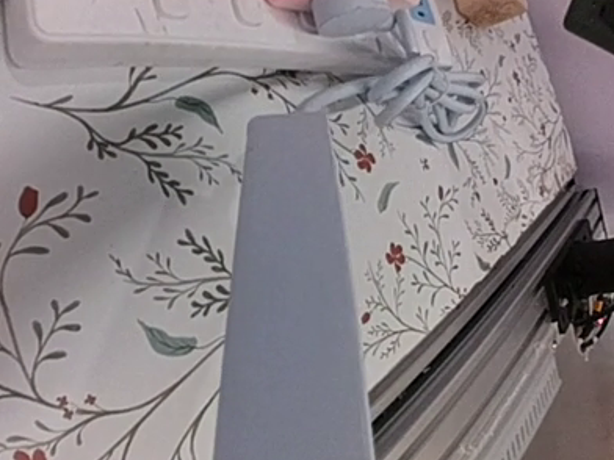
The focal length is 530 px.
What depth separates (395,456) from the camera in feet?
0.976

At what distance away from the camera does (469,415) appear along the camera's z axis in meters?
0.363

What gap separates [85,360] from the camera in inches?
7.14

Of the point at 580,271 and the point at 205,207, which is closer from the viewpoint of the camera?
the point at 205,207

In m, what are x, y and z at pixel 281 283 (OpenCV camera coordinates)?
(-0.005, 0.011, 0.112)

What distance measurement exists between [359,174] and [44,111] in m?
0.184

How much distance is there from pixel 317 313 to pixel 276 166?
0.056 meters

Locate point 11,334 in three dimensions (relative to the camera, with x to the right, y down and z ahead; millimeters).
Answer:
(-102, 37, 163)

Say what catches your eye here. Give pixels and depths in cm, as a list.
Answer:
- white power strip [91, 11]: 17.0 cm

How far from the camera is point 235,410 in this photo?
0.292 ft

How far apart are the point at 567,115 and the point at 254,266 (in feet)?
2.392

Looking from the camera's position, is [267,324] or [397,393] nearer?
[267,324]

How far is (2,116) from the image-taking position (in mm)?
171

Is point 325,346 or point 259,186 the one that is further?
point 259,186

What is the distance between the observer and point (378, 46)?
29.7 cm

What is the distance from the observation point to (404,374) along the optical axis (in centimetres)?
31.6

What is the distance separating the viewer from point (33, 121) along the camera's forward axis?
18.0 cm

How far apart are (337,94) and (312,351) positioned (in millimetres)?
201
